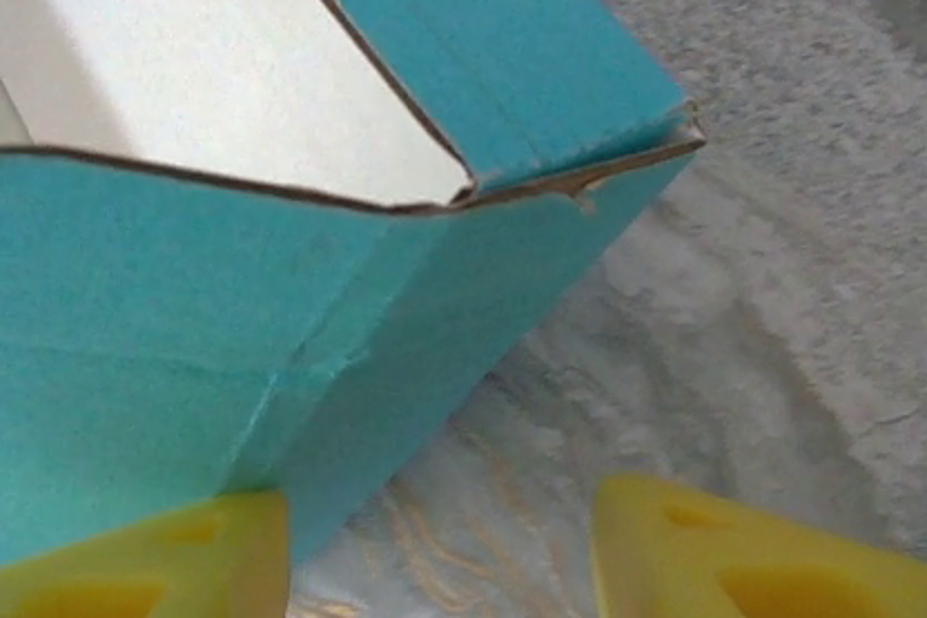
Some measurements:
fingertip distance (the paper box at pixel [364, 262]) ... 41 millimetres
